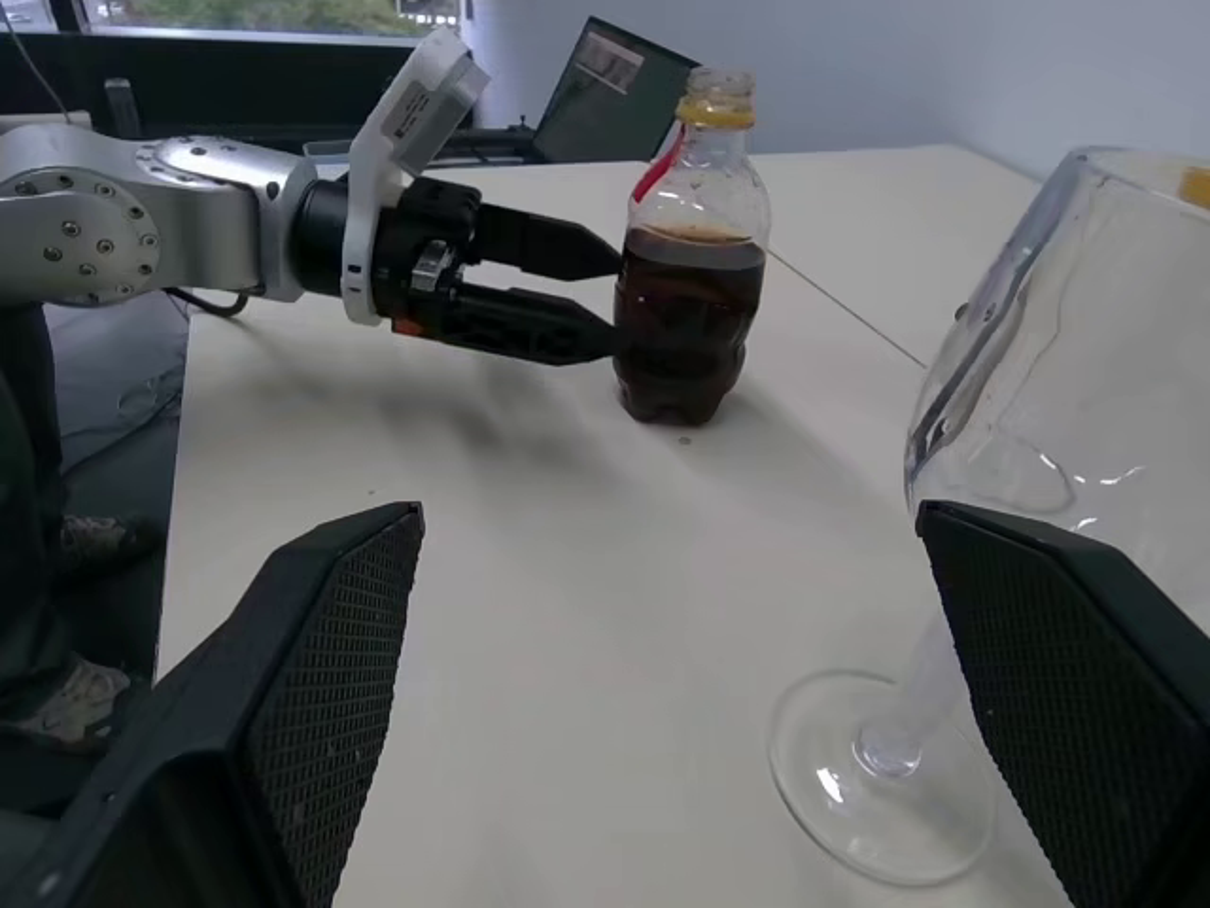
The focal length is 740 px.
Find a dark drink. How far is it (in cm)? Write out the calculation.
Position in the image: (687, 297)
Edges: (615, 316), (746, 337)
Span in the image = √((746 - 615)² + (337 - 316)²) = 133 px
True span ≈ 6.3 cm
Distance from the camera = focal length × true span / span in the image = 740 × 6.3 / 133 = 35.1 cm
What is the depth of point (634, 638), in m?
0.265
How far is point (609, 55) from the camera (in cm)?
105.0
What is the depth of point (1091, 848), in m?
0.068
